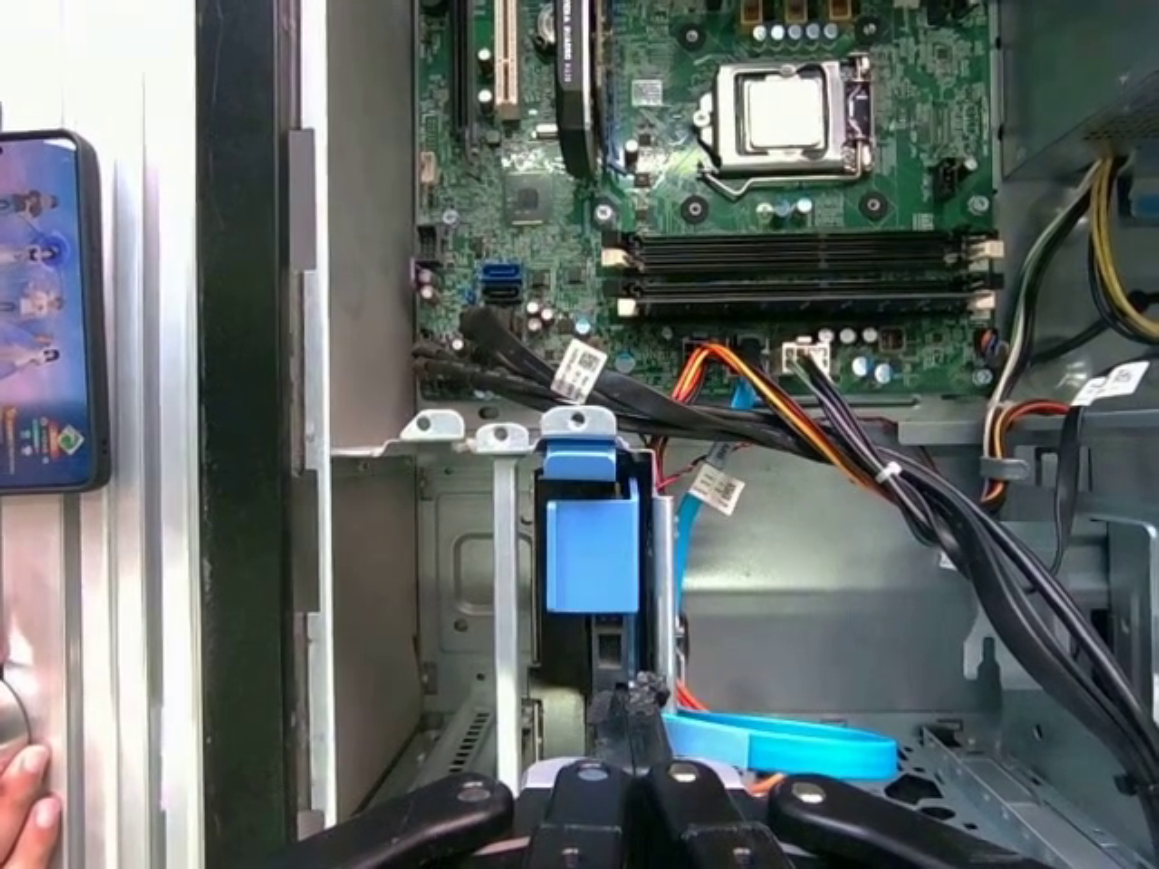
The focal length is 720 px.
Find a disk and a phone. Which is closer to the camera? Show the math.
Disk: at (594, 553), depth ≈ 16.6 cm
Phone: at (46, 306), depth ≈ 32.7 cm
Comparison: 16.6 < 32.7
Closer: disk
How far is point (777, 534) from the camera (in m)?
0.322
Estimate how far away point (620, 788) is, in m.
0.111
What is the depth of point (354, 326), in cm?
22.9
